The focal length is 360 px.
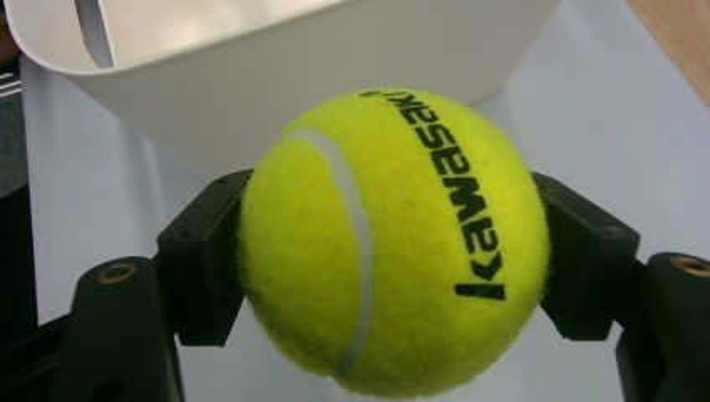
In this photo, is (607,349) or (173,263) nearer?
(173,263)

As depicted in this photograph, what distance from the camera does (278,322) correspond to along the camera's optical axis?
0.07 m

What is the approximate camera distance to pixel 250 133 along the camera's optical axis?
193 millimetres

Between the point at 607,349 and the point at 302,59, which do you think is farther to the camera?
the point at 607,349

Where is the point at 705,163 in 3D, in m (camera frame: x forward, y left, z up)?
(0.256, -0.249, 0.027)

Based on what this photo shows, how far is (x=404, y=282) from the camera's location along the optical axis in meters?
0.06

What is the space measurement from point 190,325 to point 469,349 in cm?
5.7

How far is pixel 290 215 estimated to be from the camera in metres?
0.07

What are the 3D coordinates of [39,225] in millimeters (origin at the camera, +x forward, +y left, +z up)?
(263, 229, -17)

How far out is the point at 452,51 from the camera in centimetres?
19.4

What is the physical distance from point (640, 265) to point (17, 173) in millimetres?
1427

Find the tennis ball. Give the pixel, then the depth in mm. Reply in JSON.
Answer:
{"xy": [391, 243], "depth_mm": 63}

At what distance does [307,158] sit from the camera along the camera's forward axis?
7.2 cm

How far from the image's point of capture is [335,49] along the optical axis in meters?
0.16

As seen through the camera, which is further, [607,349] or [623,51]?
[623,51]

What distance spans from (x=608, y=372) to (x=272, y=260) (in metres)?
0.24

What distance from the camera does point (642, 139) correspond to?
26.3 cm

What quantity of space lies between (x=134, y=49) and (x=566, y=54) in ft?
1.04
